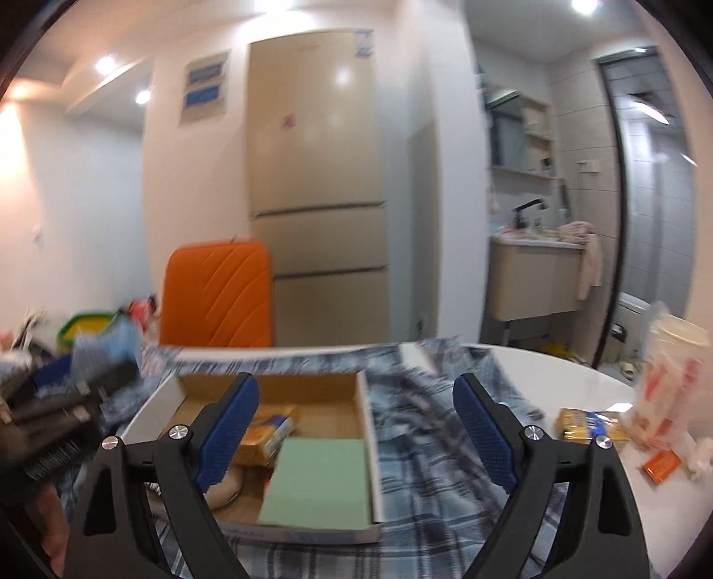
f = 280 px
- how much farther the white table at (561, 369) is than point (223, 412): 0.242 meters
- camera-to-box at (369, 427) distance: 0.215 meters
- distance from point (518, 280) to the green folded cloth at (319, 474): 1.349 meters
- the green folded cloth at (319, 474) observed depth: 0.171 meters
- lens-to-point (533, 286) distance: 1.222 meters
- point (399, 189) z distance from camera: 1.483 meters
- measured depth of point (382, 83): 1.260 meters
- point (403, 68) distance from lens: 1.187 meters
